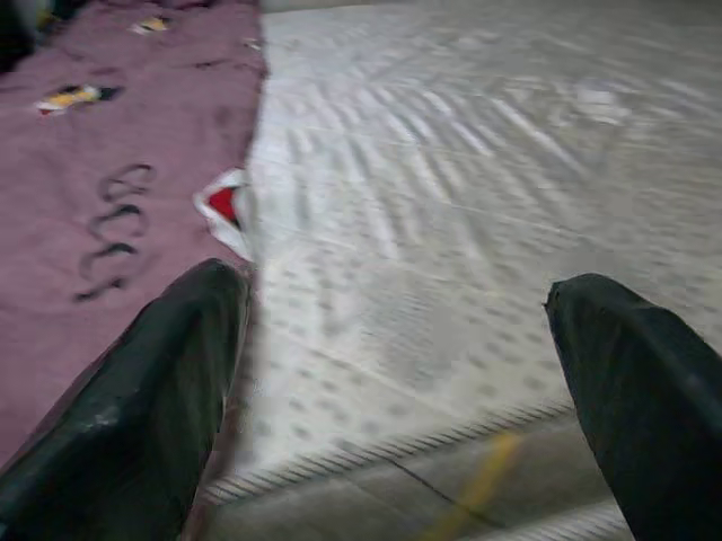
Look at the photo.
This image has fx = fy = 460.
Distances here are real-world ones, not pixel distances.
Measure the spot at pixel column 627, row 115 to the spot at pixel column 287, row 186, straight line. 44.0 cm
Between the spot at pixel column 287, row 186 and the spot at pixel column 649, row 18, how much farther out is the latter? 53.1 cm
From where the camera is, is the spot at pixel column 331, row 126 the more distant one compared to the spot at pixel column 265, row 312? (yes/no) yes
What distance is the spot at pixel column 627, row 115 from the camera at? 58.2 cm
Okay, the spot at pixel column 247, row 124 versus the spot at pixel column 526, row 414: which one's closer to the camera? the spot at pixel column 526, row 414
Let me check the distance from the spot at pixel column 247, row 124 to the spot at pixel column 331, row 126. 10.6 cm
